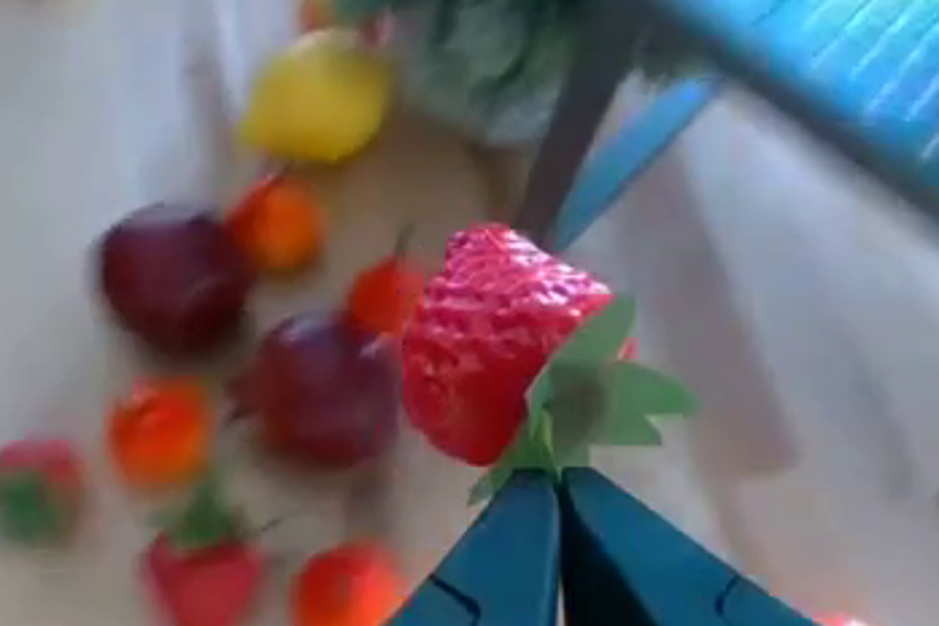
I need the width of the orange fruit near (157,419).
[A] 1.7 cm [B] 2.8 cm
B
From the camera's point of view, is the strawberry near (524,384) or the orange fruit near (157,419) farther away?
[A] the strawberry [B] the orange fruit
B
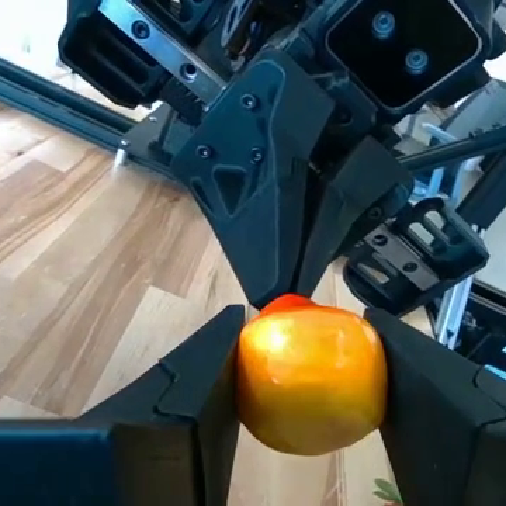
I need the width of the small round orange fruit.
[A] 4.7 cm [B] 1.6 cm [C] 2.8 cm [D] 1.0 cm
C
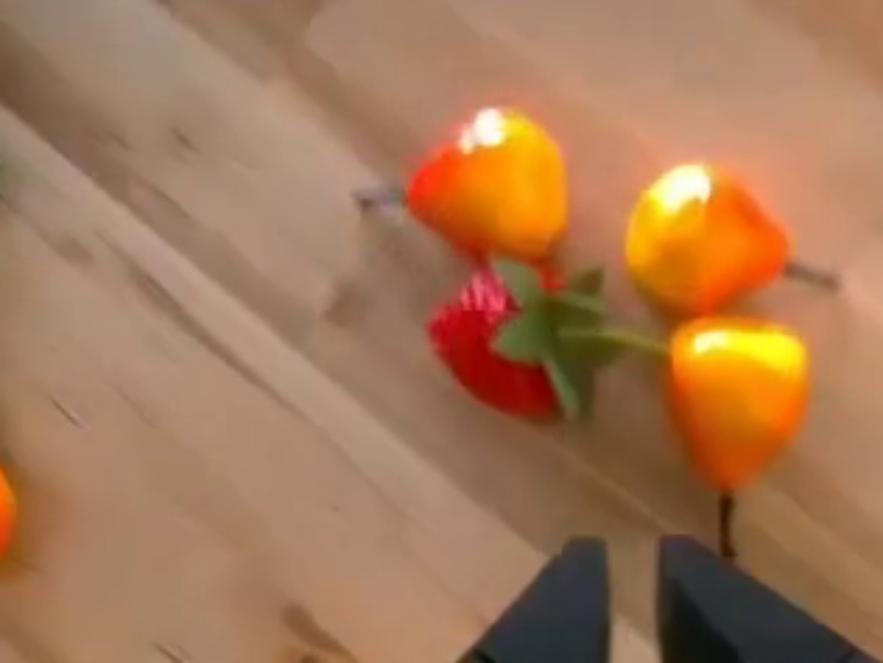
I need the width of the strawberry near (523,351).
[A] 3.8 cm [B] 1.9 cm
A
